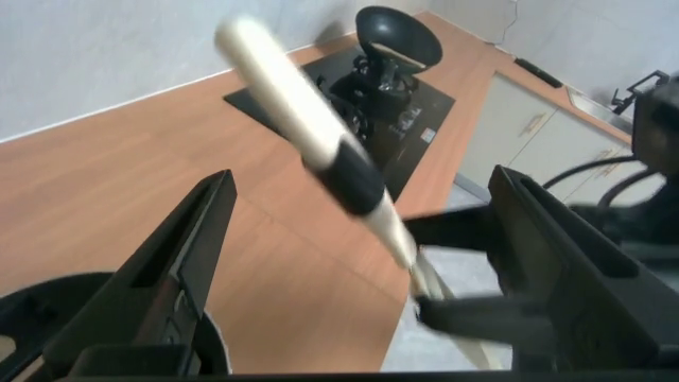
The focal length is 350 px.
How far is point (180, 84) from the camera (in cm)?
66.0
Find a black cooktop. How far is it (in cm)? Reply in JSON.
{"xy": [397, 144], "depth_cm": 80.6}
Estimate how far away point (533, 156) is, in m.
1.914
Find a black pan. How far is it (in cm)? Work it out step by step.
Location: (387, 28)
Edge pixels: (355, 20), (439, 60)
Span in the image = √((439 − 355)² + (60 − 20)²) = 93 px
Actual span ≈ 27.6 cm
Depth = focal length × actual span ÷ span in the image = 350 × 27.6 ÷ 93 = 103.9 cm
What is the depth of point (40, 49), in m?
0.421
